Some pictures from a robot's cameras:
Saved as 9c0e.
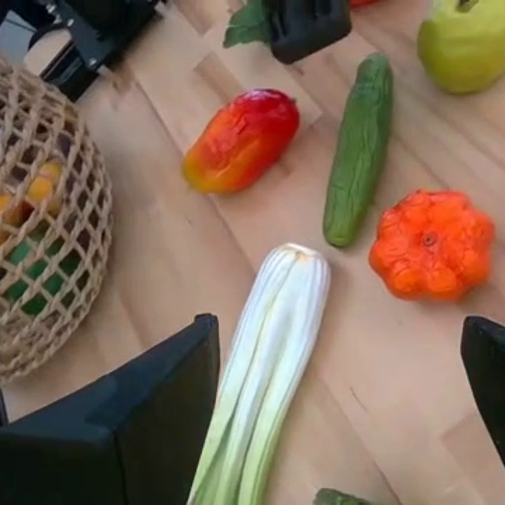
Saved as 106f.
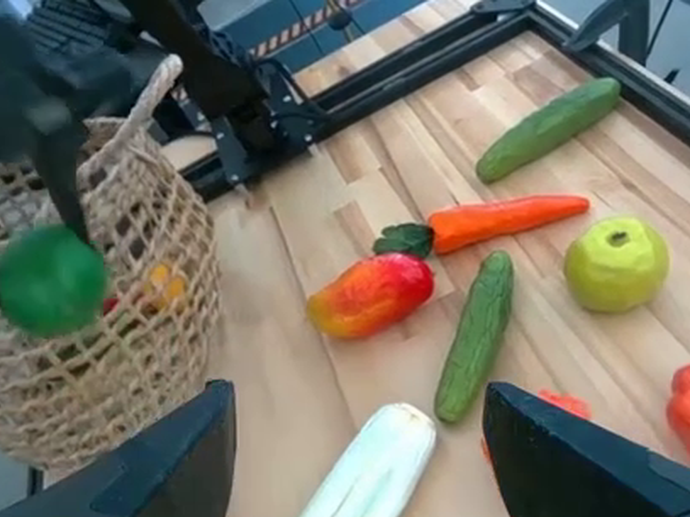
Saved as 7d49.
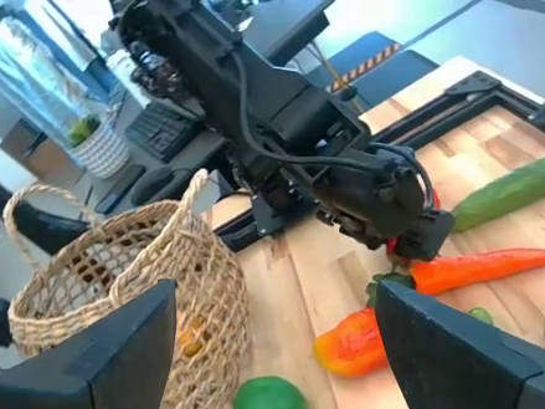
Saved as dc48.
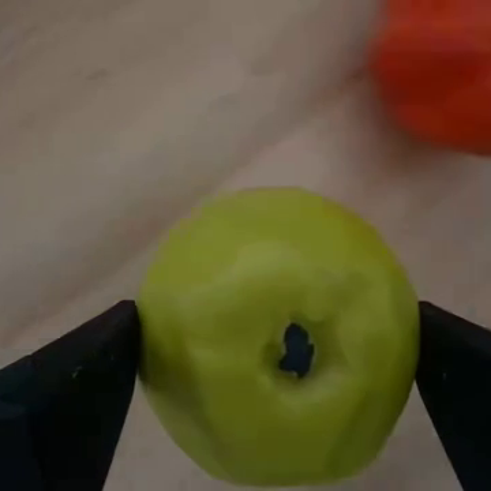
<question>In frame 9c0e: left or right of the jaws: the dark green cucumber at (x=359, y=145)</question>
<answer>right</answer>
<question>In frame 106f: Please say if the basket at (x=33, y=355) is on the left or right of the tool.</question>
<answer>left</answer>
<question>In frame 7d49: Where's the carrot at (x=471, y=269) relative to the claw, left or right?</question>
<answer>right</answer>
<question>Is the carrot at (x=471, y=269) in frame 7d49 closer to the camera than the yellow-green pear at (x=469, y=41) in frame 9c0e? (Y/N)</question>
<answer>N</answer>
